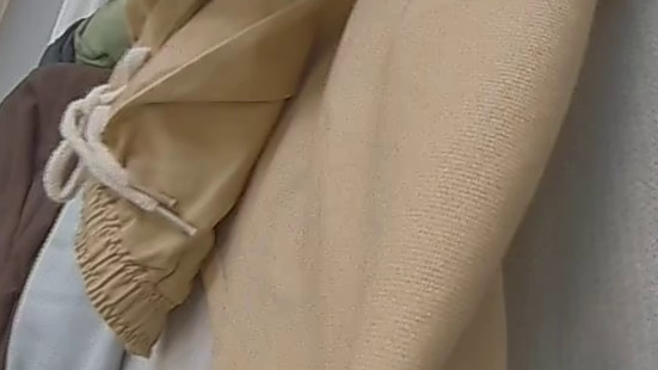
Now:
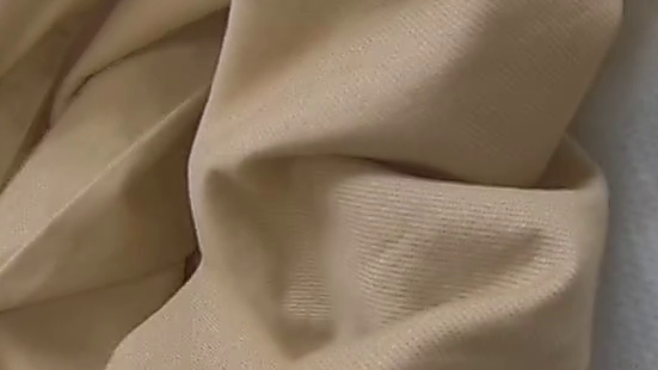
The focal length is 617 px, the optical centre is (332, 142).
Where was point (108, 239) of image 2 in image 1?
[241, 73]
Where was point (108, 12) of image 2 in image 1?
out of view
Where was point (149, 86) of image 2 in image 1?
out of view
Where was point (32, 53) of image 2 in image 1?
out of view
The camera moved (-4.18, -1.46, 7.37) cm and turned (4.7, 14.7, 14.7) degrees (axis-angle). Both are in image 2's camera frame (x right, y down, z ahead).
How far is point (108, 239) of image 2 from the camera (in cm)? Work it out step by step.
Same point in image 1: (241, 73)
Lens distortion: too large to triangulate
Depth ≈ 14.4 cm
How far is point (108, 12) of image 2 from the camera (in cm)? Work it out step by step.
Same point in image 1: out of view, so can't triangulate
Depth ≈ 13.5 cm
